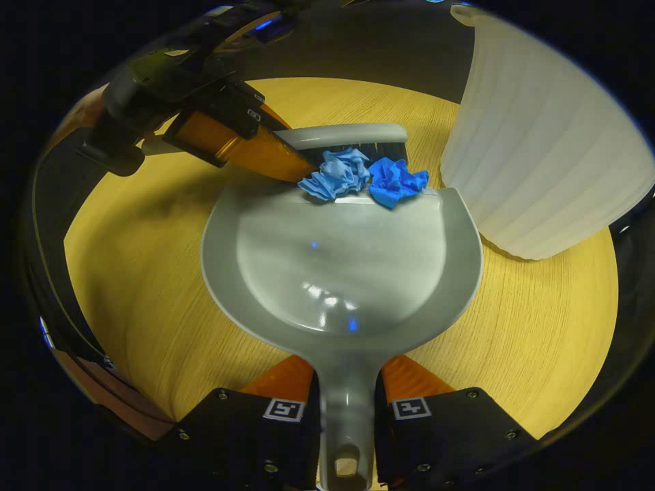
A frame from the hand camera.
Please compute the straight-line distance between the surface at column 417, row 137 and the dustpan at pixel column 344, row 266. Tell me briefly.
approx 22 cm

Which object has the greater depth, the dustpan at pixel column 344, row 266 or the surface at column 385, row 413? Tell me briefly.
The dustpan at pixel column 344, row 266, it's more distant.

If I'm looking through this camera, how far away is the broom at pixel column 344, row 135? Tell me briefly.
The depth is 15 cm.

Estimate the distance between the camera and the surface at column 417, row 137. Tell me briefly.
Approximately 24 cm.

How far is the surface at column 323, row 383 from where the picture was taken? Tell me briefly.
It's roughly 9 cm from the lens.

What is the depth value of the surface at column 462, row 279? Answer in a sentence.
The camera is 12 cm from the surface at column 462, row 279.

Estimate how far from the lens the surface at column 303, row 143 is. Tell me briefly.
Estimated at 15 cm.

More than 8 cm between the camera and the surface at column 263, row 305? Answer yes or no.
Yes.

